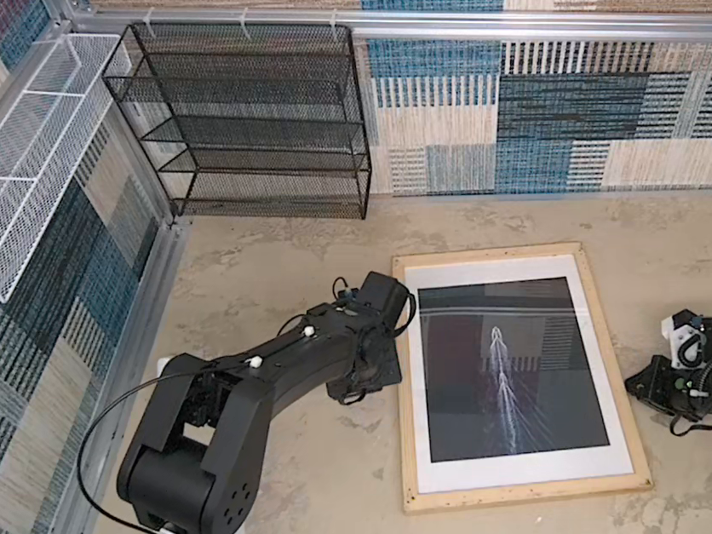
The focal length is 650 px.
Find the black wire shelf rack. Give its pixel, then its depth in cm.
(236, 119), 112.8 cm
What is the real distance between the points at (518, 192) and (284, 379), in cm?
79.6
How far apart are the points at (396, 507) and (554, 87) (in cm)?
71.1
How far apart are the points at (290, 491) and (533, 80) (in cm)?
74.3
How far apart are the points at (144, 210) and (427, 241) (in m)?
0.53
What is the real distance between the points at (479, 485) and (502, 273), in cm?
35.8
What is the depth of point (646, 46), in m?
1.04
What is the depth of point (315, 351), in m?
0.62
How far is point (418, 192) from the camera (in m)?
1.27
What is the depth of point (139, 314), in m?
1.14
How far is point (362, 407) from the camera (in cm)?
96.4
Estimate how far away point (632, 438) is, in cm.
91.7
